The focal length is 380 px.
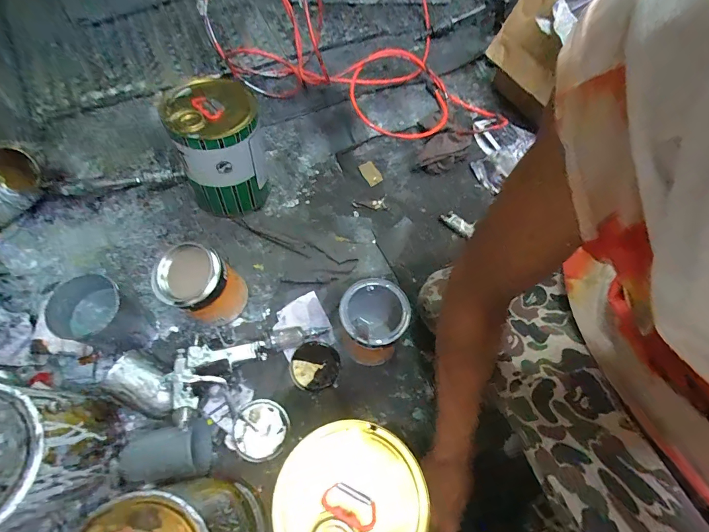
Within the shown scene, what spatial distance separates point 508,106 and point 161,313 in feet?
3.154

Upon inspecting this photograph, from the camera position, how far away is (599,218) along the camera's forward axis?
0.273 metres

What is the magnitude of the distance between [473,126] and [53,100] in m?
1.037

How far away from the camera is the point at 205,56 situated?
1049 mm

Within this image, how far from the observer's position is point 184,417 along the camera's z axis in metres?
0.534

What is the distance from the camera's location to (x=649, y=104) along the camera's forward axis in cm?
18.2

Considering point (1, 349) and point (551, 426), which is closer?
point (551, 426)

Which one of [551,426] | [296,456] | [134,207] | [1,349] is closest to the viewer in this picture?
[551,426]

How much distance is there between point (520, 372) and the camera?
424 millimetres

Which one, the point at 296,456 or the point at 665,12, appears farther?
the point at 296,456

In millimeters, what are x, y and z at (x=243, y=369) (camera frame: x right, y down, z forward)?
(-194, 180, 653)

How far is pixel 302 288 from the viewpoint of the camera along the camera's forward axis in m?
0.719

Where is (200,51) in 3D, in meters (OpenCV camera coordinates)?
(-0.419, -0.583, 1.018)

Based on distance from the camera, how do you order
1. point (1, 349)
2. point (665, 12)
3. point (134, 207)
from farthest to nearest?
point (134, 207)
point (1, 349)
point (665, 12)

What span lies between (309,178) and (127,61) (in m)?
0.590

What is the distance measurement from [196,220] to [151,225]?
0.098 meters

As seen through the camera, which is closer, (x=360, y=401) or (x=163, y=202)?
(x=360, y=401)

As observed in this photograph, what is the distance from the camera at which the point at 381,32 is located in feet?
3.497

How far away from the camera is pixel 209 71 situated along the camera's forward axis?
984mm

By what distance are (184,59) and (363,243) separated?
735 millimetres

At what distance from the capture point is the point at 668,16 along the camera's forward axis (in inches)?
6.75

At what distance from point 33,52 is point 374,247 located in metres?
0.952

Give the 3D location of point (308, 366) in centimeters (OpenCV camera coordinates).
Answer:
(-8.0, 17.5, 65.3)
